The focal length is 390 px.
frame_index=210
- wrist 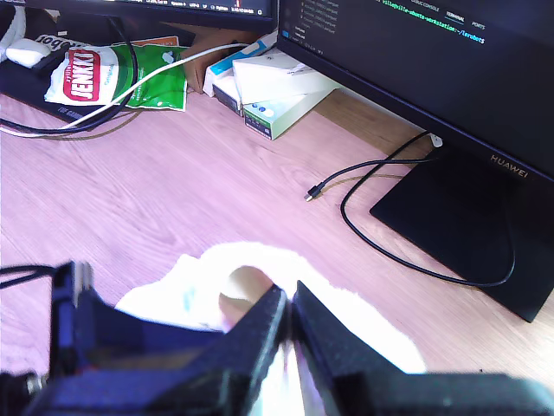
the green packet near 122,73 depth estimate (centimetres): 57
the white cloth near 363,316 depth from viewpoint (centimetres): 37
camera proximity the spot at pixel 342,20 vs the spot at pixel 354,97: spot at pixel 342,20
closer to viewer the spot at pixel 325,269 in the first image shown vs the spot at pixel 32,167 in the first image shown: spot at pixel 325,269 in the first image shown
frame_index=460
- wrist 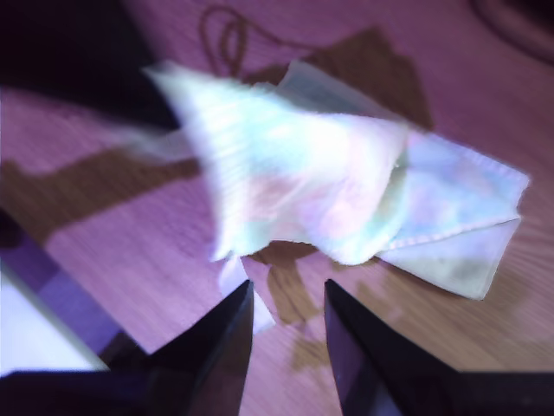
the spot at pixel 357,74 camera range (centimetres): 37
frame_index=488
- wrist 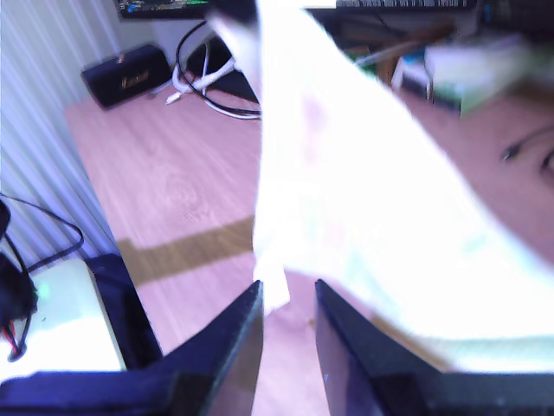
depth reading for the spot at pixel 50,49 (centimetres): 80
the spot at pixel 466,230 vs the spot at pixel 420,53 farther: spot at pixel 420,53
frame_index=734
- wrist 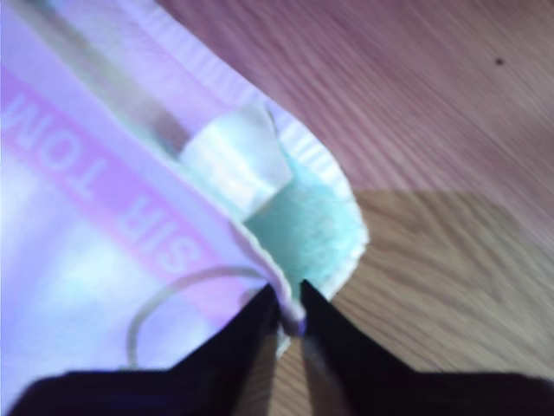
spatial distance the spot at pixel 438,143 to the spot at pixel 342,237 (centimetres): 6
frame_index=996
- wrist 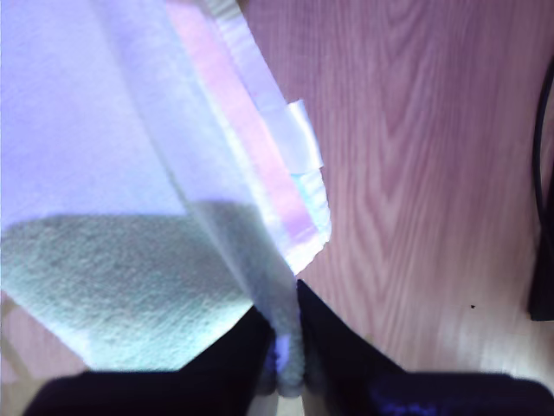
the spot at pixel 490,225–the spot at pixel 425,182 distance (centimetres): 7
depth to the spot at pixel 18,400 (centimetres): 15
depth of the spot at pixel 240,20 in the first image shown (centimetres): 44
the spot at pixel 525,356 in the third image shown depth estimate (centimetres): 28
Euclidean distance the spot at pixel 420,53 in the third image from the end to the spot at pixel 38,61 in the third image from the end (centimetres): 74
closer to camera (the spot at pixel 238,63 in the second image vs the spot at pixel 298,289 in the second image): spot at pixel 298,289 in the second image
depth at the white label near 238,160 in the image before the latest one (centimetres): 15
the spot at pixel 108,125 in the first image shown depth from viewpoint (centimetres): 53
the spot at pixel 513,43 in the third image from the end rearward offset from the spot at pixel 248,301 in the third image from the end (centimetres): 42
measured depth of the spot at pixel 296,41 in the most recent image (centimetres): 19
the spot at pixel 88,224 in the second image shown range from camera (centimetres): 34
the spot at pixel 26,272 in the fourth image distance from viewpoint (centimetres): 14
